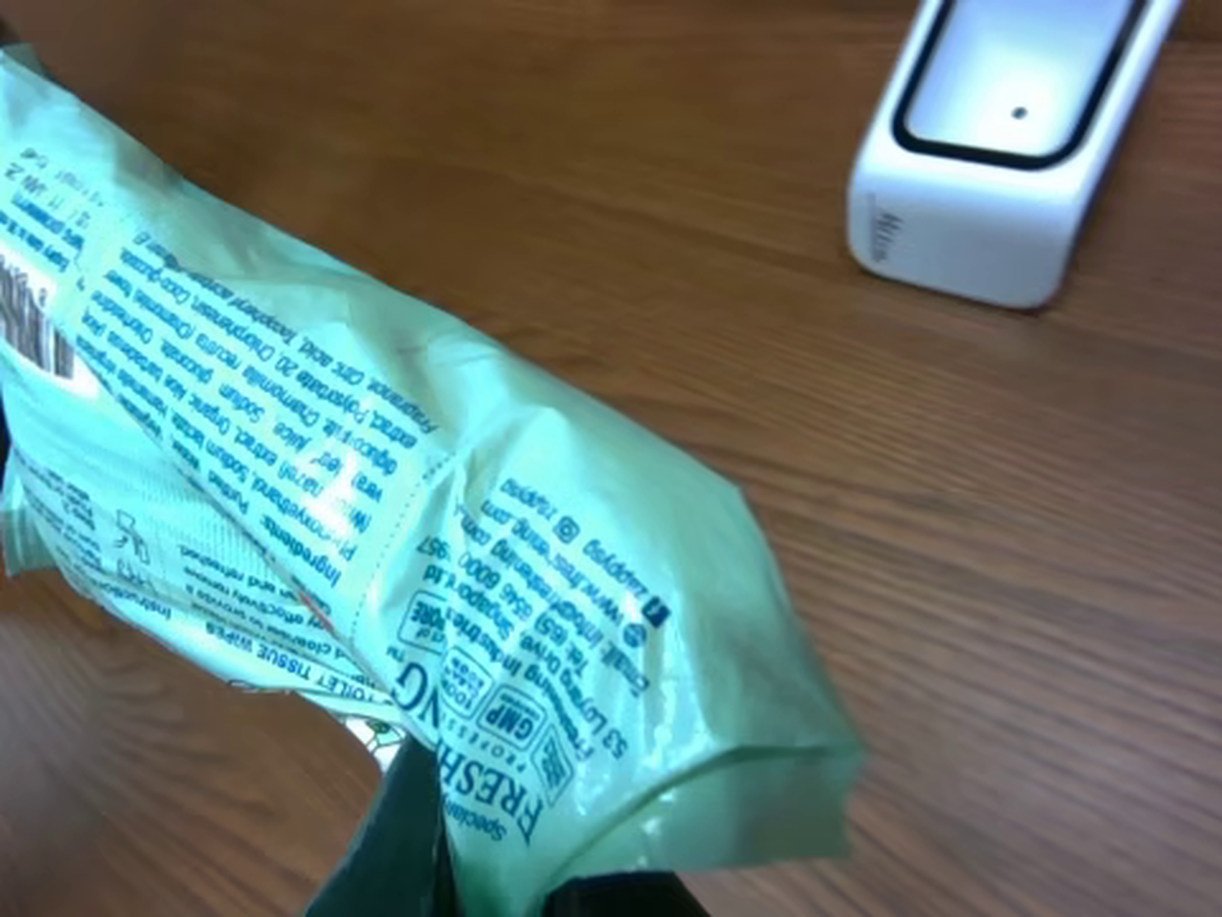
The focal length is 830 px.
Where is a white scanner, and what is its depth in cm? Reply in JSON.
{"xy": [1022, 72], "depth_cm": 32.3}
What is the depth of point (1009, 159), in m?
0.321
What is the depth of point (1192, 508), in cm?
30.3
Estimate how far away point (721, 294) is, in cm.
43.1
